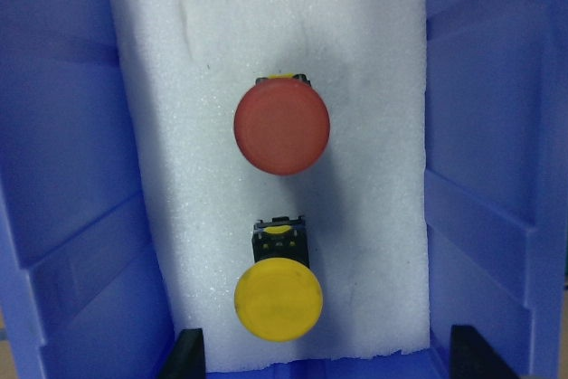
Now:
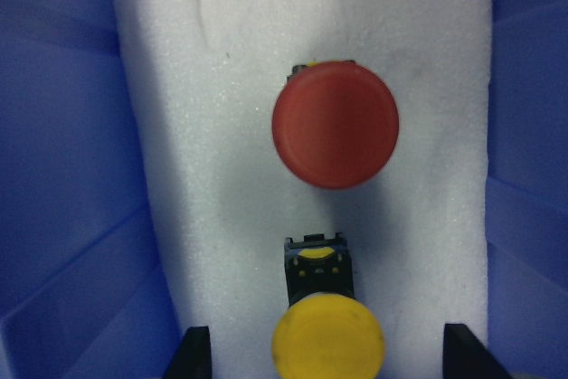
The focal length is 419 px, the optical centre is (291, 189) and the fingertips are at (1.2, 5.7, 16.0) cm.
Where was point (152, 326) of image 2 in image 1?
[144, 293]
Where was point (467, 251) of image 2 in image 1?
[410, 232]
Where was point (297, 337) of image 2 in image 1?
[253, 290]
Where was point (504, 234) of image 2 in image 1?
[439, 218]
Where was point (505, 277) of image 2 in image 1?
[441, 254]
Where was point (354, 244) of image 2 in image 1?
[315, 226]
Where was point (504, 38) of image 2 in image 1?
[437, 54]
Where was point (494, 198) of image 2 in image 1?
[431, 187]
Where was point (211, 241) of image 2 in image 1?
[194, 223]
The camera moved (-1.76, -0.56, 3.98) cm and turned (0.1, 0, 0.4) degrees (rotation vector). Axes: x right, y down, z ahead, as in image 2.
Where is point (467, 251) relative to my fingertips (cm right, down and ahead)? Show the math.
Same point in image 1: (410, 232)
Lens distortion: small
Without the rotation = (410, 232) rotated by (-0.1, 0, -0.4) degrees = (410, 232)
Parallax in x = 410 - 467 = -57 px
Pixels from centre = 410 - 291 = 119 px
Depth = (focal length * move right - pixels from centre * move ahead) / parallax = (419 * (-1.76) - 119 * 3.98) / (-57) = (-737.44 - 473.62) / (-57) = -1211.06 / (-57) = 21.2 cm
Right of the camera = (x - centre x) * depth / focal length = (467 - 291) * 21.2 / 419 = 8.9 cm
Down from the camera = (y - centre y) * depth / focal length = (251 - 189) * 21.2 / 419 = 3.1 cm
Offset = (right, down, depth) - fingertips = (8.9, 3.1, 21.2) - (1.2, 5.7, 16.0) = (7.7, -2.6, 5.2) cm
Between the fingers? no
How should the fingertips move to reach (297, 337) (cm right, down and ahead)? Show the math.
Same point in image 1: (253, 290)
Lens distortion: small
Without the rotation = (253, 290) rotated by (-0.1, 0, -0.4) degrees = (254, 291)
Parallax in y = 291 - 337 = -46 px
Pixels from centre = 291 - 189 = 102 px
Depth = (focal length * move down - pixels from centre * move ahead) / parallax = (419 * (-0.56) - 102 * 3.98) / (-46) = (-234.64 - 405.96) / (-46) = -640.6 / (-46) = 13.9 cm
Right of the camera = (x - centre x) * depth / focal length = (297 - 291) * 13.9 / 419 = 0.2 cm
Down from the camera = (y - centre y) * depth / focal length = (337 - 189) * 13.9 / 419 = 4.9 cm
Offset = (right, down, depth) - fingertips = (0.2, 4.9, 13.9) - (1.2, 5.7, 16.0) = (-1.0, -0.8, -2.1) cm
Between the fingers? maybe
